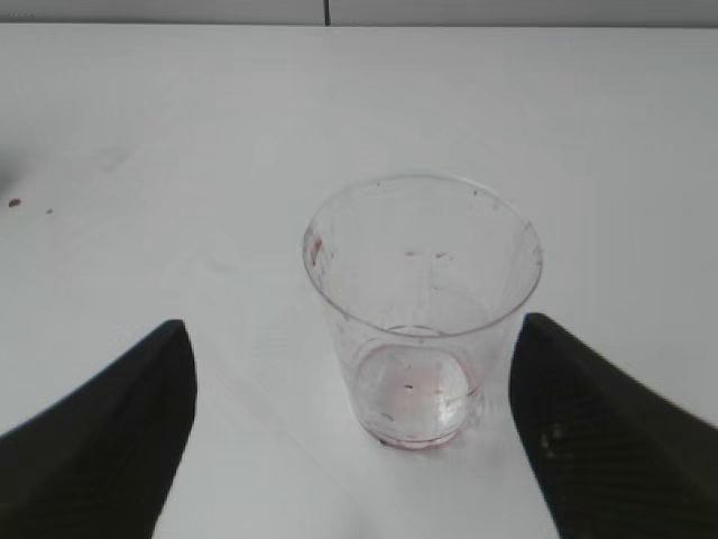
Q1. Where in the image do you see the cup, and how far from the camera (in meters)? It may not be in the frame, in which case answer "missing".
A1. <423, 303>, 0.256 m

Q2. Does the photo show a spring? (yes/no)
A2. No

